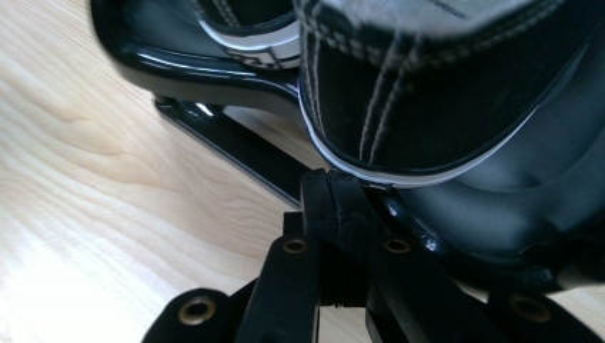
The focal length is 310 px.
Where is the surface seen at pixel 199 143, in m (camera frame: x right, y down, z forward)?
(-0.084, -0.023, 0.253)

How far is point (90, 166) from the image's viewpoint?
0.797 feet

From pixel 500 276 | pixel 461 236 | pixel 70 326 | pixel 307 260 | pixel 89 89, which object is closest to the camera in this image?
pixel 307 260

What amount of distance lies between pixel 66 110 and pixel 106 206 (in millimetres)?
100

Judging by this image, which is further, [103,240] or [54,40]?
[54,40]

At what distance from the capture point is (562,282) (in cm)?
10.9

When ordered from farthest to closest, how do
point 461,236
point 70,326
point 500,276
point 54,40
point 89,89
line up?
point 54,40, point 89,89, point 70,326, point 461,236, point 500,276

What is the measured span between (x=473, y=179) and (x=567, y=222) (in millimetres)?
35

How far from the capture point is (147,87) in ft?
0.490

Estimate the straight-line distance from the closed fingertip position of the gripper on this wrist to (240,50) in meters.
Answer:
0.065

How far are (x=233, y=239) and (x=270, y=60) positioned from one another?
0.458 ft

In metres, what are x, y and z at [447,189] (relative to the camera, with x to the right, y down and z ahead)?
(0.063, 0.008, 0.134)

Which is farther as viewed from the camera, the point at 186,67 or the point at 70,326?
the point at 70,326

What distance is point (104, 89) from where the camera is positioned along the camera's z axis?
0.890 ft

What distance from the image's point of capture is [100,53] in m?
0.287

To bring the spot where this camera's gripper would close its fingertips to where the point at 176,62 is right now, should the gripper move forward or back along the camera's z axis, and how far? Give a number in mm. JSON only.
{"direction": "forward", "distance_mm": 28}

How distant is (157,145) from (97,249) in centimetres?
8.8

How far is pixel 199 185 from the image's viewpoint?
0.240 m

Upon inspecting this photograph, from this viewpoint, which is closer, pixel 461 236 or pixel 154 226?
pixel 461 236

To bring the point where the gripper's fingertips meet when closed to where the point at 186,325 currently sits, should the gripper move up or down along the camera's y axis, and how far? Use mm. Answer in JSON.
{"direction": "down", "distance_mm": 20}

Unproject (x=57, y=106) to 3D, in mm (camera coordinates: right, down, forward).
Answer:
(-209, -55, 264)

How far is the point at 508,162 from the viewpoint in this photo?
0.129 m

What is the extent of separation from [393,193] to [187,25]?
140mm

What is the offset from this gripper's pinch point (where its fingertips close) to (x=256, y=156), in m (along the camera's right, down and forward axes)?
(-0.044, -0.018, 0.130)

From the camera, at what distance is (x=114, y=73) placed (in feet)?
0.913

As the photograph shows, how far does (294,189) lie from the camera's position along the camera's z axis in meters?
0.231

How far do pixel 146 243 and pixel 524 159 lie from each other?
9.11 inches
